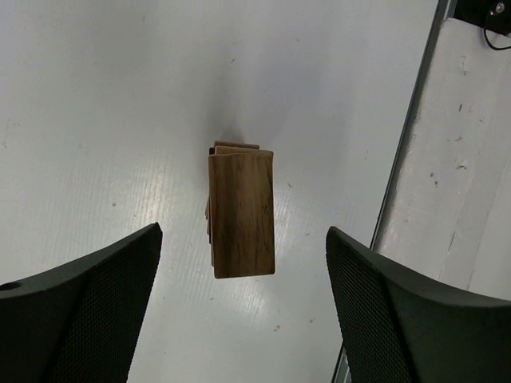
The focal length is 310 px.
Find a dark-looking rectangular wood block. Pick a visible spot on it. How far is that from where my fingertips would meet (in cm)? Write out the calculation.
Where the fingertips would meet: at (241, 230), depth: about 14.9 cm
Dark-looking rectangular wood block: at (242, 234), depth: about 16.2 cm
Forward = object depth - fingertip depth = 16.2 - 14.9 = 1.3 cm
Right of the fingertips: about 0.0 cm
Down from the fingertips: about 0.4 cm
Distance = sqrt(forward^2 + right^2 + down^2) = sqrt(1.3^2 + 0.0^2 + 0.4^2) = 1.4 cm
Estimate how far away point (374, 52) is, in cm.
32.3
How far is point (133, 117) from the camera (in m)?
0.300
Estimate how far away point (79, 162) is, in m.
0.300
